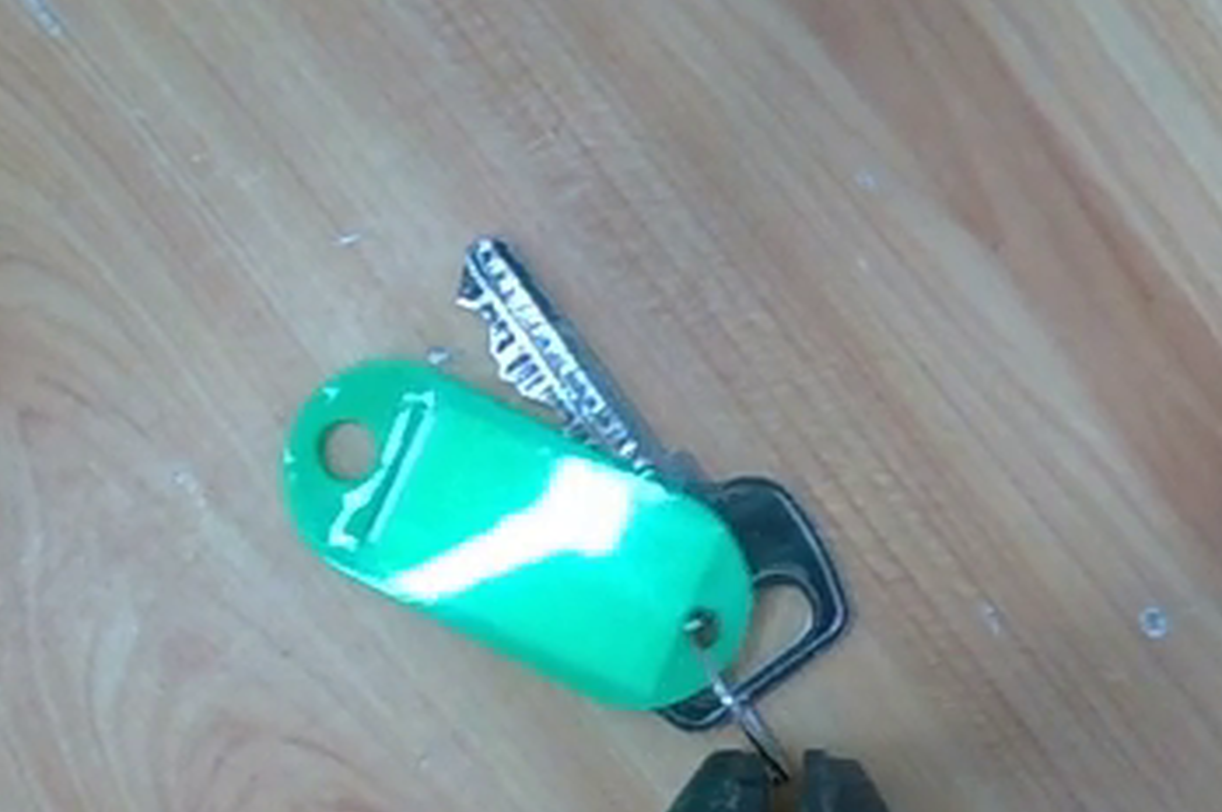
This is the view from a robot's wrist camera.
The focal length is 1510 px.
Estimate depth: the green tag at (456, 505). Measure in cm. Answer in JSON.
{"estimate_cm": 14.5}
Okay, and how long is the green tag at (456, 505)? Measure in cm. Answer in JSON.
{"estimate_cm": 4.9}
How much is the width of the green tag at (456, 505)? Measure in cm. Answer in JSON.
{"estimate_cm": 2.1}
